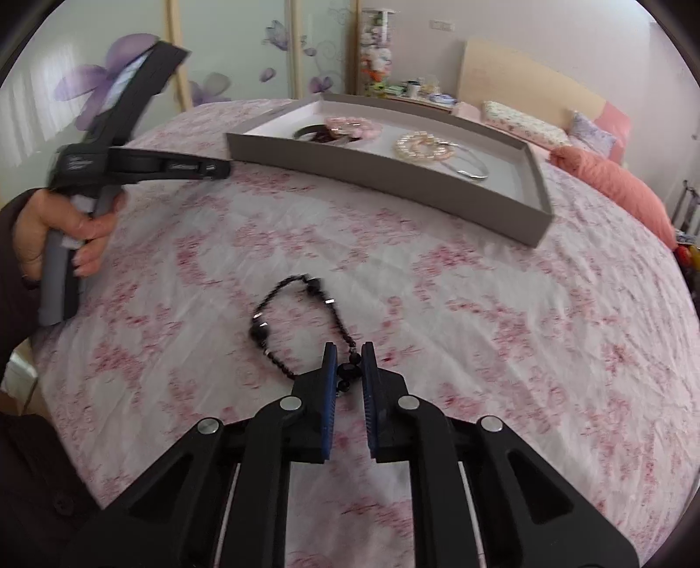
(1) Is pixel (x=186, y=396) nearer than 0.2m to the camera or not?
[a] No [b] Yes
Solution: b
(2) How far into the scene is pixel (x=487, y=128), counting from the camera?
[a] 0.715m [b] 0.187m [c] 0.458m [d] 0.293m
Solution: d
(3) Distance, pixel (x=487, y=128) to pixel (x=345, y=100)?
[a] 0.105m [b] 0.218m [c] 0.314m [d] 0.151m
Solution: b
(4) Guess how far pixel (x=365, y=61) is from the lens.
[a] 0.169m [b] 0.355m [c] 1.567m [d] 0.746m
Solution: c
